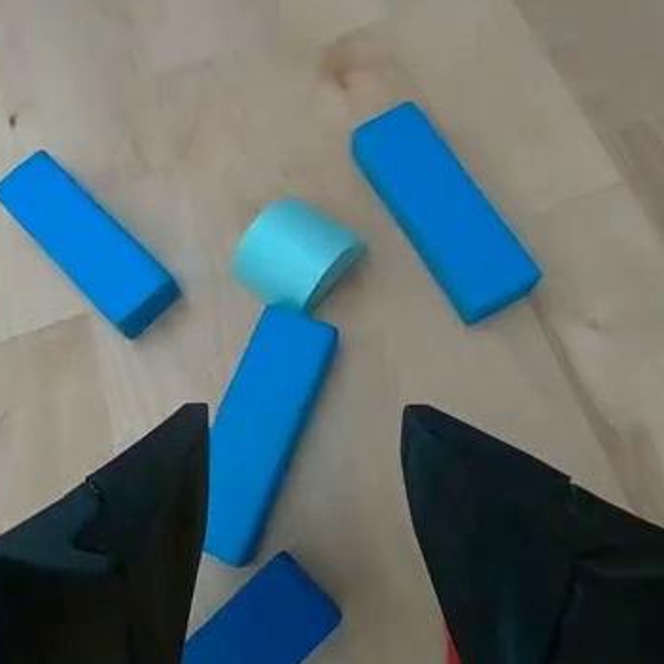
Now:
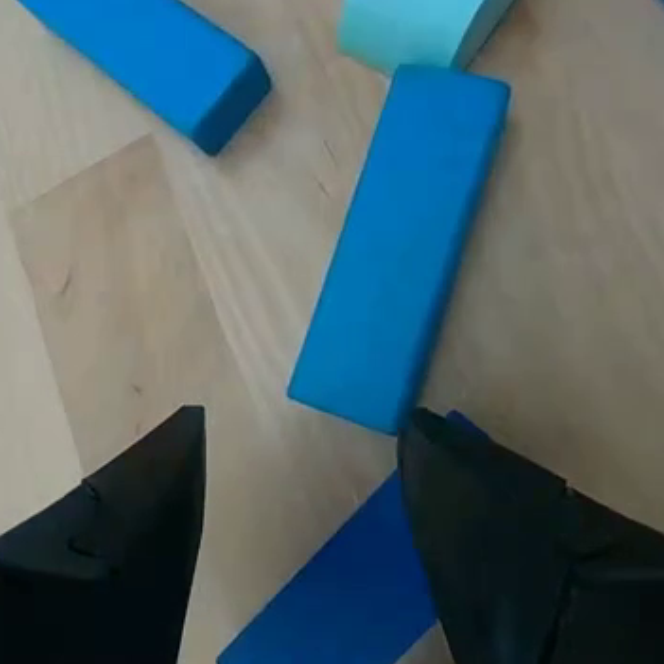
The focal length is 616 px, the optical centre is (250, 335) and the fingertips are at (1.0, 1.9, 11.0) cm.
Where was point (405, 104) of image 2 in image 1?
[272, 327]
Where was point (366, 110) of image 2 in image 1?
[245, 321]
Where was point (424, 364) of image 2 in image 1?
[264, 514]
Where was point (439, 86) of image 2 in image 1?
[294, 320]
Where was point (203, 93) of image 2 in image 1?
[131, 294]
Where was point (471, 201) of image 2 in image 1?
[306, 403]
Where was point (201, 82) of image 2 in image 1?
[129, 285]
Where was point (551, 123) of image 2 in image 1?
[365, 354]
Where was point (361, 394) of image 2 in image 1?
[216, 533]
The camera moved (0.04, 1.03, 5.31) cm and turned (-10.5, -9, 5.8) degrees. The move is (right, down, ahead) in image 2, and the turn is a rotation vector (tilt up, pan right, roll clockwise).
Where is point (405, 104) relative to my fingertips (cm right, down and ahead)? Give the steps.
Same point in image 1: (272, 327)
Lens distortion: small
Corrected for the turn = (272, 327) rotated by (10.5, 9, -5.8) degrees = (365, 204)
Disparity in y = 204 − 104 = 100 px
Pixels from centre = 204 − 335 = -131 px
Depth = (focal length × move down − pixels from centre × move ahead) / disparity = (616 × 1.03 − (-131) × 5.31) / 100 = (634.48 − (-695.61)) / 100 = 1330.09 / 100 = 13.3 cm
Right of the camera = (x − centre x) × depth / focal length = (405 − 250) × 13.3 / 616 = 3.3 cm
Down from the camera = (y − centre y) × depth / focal length = (104 − 335) × 13.3 / 616 = -5.0 cm
From the fingertips = (right, down, depth) − fingertips = (3.3, -5.0, 13.3) − (1.0, 1.9, 11.0) = (2.3, -6.9, 2.3) cm
Between the fingers? no
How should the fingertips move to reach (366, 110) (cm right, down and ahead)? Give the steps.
Same point in image 1: (245, 321)
Lens distortion: small
Corrected for the turn = (245, 321) rotated by (10.5, 9, -5.8) degrees = (336, 201)
Disparity in y = 201 − 110 = 91 px
Pixels from centre = 201 − 335 = -134 px
Depth = (focal length × move down − pixels from centre × move ahead) / disparity = (616 × 1.03 − (-134) × 5.31) / 91 = (634.48 − (-711.54)) / 91 = 1346.02 / 91 = 14.8 cm
Right of the camera = (x − centre x) × depth / focal length = (366 − 250) × 14.8 / 616 = 2.8 cm
Down from the camera = (y − centre y) × depth / focal length = (110 − 335) × 14.8 / 616 = -5.4 cm
From the fingertips = (right, down, depth) − fingertips = (2.8, -5.4, 14.8) − (1.0, 1.9, 11.0) = (1.8, -7.3, 3.8) cm
Between the fingers? no
